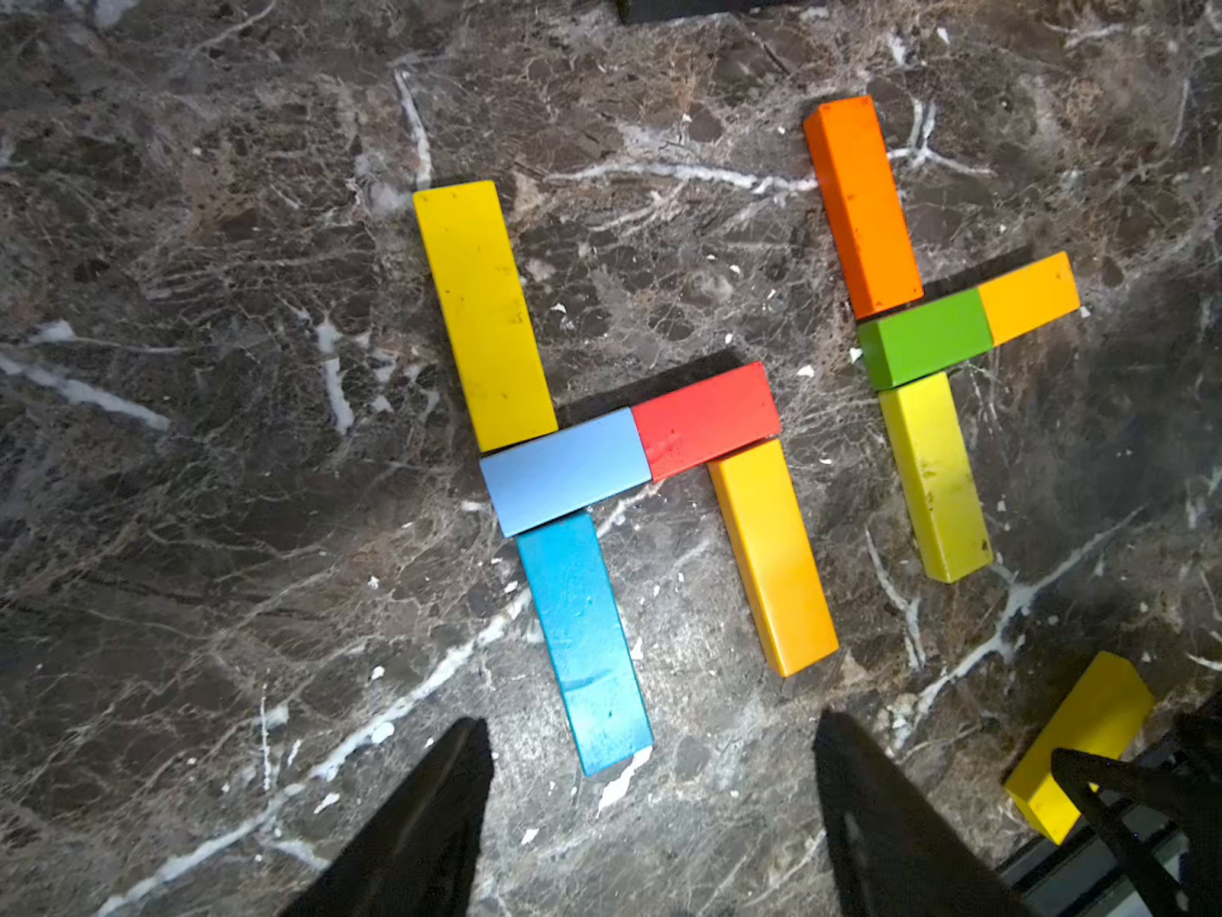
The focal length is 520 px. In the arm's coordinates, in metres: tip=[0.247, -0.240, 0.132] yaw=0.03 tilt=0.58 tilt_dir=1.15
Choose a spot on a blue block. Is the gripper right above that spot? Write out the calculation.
Blue block: at (563, 565)
Where the gripper would land: (571, 602)
Offset right in the picture ~ -0.003 m
Offset up in the picture ~ 0.013 m
Picture right, in the arm's axes = (cos(yaw), sin(yaw)) = (cos(0.03), sin(0.03)) = (1.000, 0.030)
Picture up, in the arm's axes = (-sin(yaw), cos(yaw)) = (-0.030, 1.000)
Move = offset right * picture right + offset up * picture up = -0.003 * (1.000, 0.030) + 0.013 * (-0.030, 1.000) = (-0.003, 0.013) m
Target = tip + move = (0.247, -0.240) + (-0.003, 0.013) = (0.244, -0.227) m
Distance to move = sqrt((-0.003)**2 + 0.013**2) = 0.013 m
Lined up (within 0.02 m)? 0.013 < 0.02, so yes
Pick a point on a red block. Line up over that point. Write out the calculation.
Red block: at (716, 415)
Where the gripper would land: (571, 602)
Offset right in the picture ~ 0.059 m
Offset up in the picture ~ 0.067 m
Picture right, in the arm's axes = (cos(yaw), sin(yaw)) = (cos(0.03), sin(0.03)) = (1.000, 0.030)
Picture up, in the arm's axes = (-sin(yaw), cos(yaw)) = (-0.030, 1.000)
Move = offset right * picture right + offset up * picture up = 0.059 * (1.000, 0.030) + 0.067 * (-0.030, 1.000) = (0.057, 0.069) m
Target = tip + move = (0.247, -0.240) + (0.057, 0.069) = (0.304, -0.171) m
Distance to move = sqrt(0.057**2 + 0.069**2) = 0.089 m
Lined up before the move (within 0.02 m)? 0.089 >= 0.02, so no
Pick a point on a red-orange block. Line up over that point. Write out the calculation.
Red-orange block: at (843, 131)
Where the gripper would land: (571, 602)
Offset right in the picture ~ 0.121 m
Offset up in the picture ~ 0.186 m
Picture right, in the arm's axes = (cos(yaw), sin(yaw)) = (cos(0.03), sin(0.03)) = (1.000, 0.030)
Picture up, in the arm's axes = (-sin(yaw), cos(yaw)) = (-0.030, 1.000)
Move = offset right * picture right + offset up * picture up = 0.121 * (1.000, 0.030) + 0.186 * (-0.030, 1.000) = (0.115, 0.190) m
Target = tip + move = (0.247, -0.240) + (0.115, 0.190) = (0.362, -0.050) m
Distance to move = sqrt(0.115**2 + 0.190**2) = 0.222 m
Lined up before the move (within 0.02 m)? 0.222 >= 0.02, so no
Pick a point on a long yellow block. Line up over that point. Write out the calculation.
Long yellow block: at (461, 224)
Where the gripper would land: (571, 602)
Offset right in the picture ~ -0.040 m
Offset up in the picture ~ 0.130 m
Picture right, in the arm's axes = (cos(yaw), sin(yaw)) = (cos(0.03), sin(0.03)) = (1.000, 0.030)
Picture up, in the arm's axes = (-sin(yaw), cos(yaw)) = (-0.030, 1.000)
Move = offset right * picture right + offset up * picture up = -0.040 * (1.000, 0.030) + 0.130 * (-0.030, 1.000) = (-0.044, 0.129) m
Target = tip + move = (0.247, -0.240) + (-0.044, 0.129) = (0.203, -0.111) m
Distance to move = sqrt((-0.044)**2 + 0.129**2) = 0.136 m
Lined up before the move (within 0.02 m)? 0.136 >= 0.02, so no
